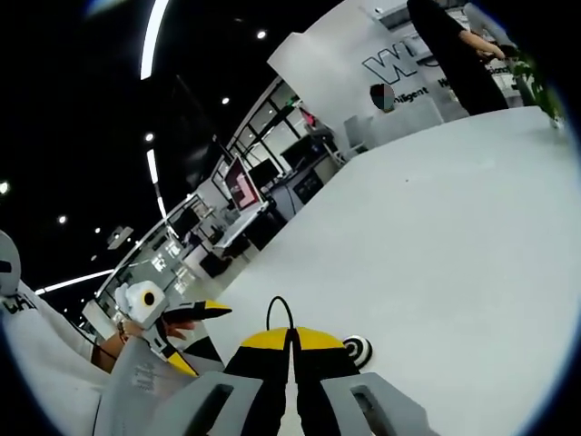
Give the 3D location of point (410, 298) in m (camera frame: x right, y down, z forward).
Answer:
(0.148, 0.081, 0.198)

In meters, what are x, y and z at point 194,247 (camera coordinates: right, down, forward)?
(-2.007, 0.281, 3.581)

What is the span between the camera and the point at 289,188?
2179mm

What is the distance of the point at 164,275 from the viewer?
4.203m

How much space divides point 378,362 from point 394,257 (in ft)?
0.552

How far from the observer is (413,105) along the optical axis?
736 millimetres

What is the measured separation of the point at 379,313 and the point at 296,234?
43.1cm

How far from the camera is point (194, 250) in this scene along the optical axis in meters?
3.492

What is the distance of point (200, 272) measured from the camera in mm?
3547

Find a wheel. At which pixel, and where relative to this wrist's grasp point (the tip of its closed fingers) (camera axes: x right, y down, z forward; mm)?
[358, 351], offset (66, 63, 44)

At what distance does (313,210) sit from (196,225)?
3.410 m

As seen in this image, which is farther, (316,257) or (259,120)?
(259,120)

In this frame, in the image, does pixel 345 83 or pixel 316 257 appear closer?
pixel 316 257

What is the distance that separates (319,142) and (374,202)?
7.356 feet

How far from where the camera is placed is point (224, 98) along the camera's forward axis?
2.625 m

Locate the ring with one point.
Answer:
(279,313)

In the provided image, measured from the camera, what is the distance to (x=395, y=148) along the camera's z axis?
0.735m

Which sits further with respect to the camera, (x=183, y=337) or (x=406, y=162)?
(x=406, y=162)

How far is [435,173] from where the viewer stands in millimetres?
371
